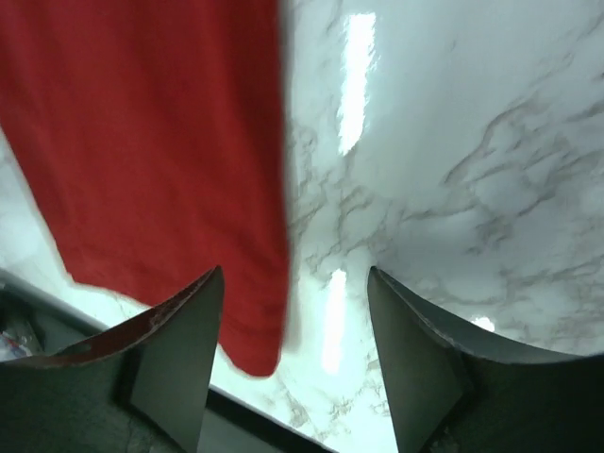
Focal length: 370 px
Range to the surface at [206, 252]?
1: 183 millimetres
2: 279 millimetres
1
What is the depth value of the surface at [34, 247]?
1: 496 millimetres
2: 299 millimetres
2
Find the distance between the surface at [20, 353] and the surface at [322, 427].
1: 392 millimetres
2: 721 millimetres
1
